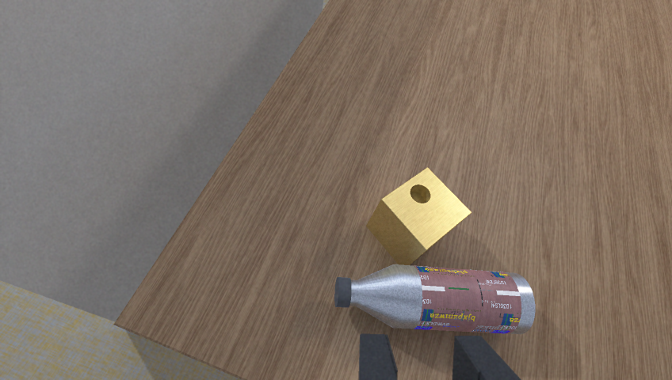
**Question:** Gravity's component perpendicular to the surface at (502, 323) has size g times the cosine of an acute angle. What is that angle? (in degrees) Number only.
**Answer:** 53

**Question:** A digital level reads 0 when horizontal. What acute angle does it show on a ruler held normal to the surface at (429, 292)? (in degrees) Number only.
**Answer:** 86

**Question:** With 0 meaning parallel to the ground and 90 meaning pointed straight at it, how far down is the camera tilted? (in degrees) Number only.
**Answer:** 60

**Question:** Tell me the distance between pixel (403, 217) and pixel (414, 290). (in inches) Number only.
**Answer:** 3

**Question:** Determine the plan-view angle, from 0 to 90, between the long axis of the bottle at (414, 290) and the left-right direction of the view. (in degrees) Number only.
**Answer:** 2

